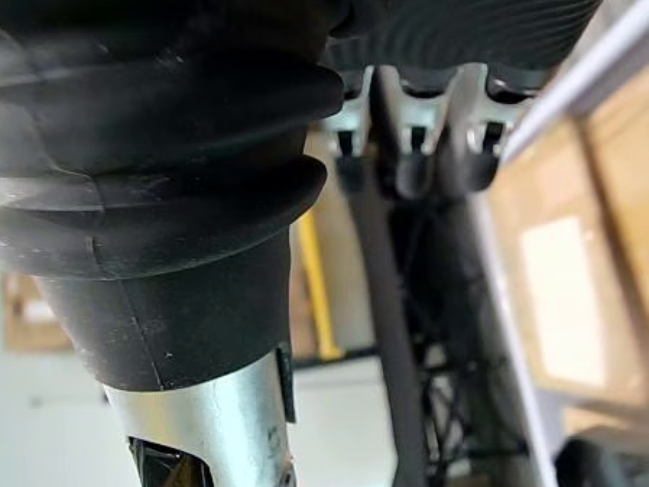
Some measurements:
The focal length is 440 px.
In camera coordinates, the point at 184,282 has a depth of 62 millimeters.
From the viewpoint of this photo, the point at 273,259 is 71 millimeters away.
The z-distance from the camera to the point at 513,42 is 91 millimeters.
